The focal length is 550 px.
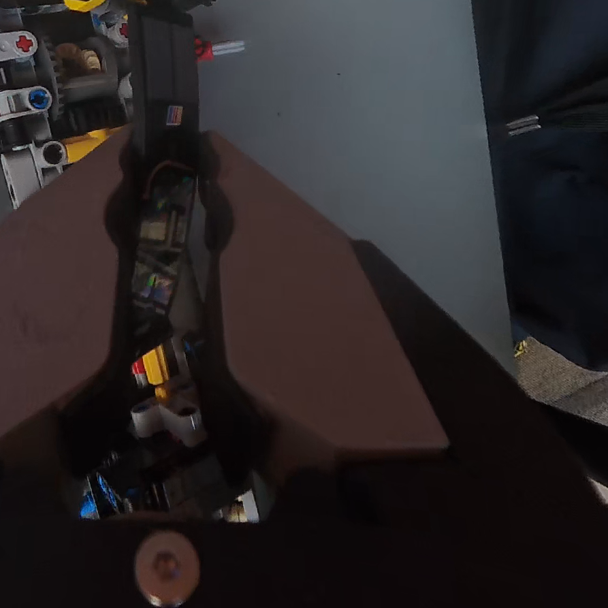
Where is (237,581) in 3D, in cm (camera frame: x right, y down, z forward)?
(-0.7, 2.4, 5.5)

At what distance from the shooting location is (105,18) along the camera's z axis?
0.442 ft

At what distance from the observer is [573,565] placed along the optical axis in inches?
2.68

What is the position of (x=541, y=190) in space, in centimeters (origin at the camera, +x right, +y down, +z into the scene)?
(12.4, -6.8, 33.5)

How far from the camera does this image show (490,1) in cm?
32.6

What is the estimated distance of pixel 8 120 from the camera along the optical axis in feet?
0.400

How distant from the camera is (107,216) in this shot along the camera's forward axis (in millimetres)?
93

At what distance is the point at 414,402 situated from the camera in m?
0.078

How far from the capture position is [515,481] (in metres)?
0.073

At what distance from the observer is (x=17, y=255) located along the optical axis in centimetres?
8.2

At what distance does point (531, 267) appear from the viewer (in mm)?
365

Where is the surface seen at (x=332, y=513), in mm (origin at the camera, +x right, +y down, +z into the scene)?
(1, 20, 66)
